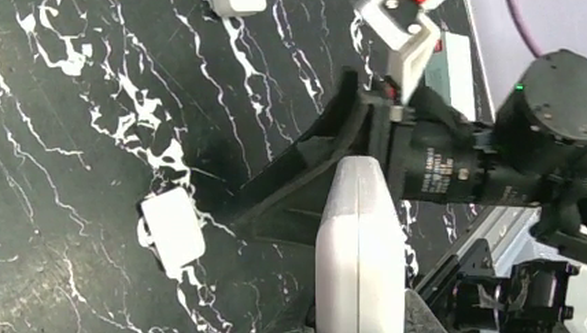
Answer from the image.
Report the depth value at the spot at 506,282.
The depth is 62.5 cm.
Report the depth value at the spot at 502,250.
The depth is 77.8 cm.
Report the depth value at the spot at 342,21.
The depth is 55.9 cm.
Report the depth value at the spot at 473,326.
The depth is 63.7 cm.
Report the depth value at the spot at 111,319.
The depth is 36.7 cm.
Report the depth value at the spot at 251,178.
The depth is 44.4 cm.
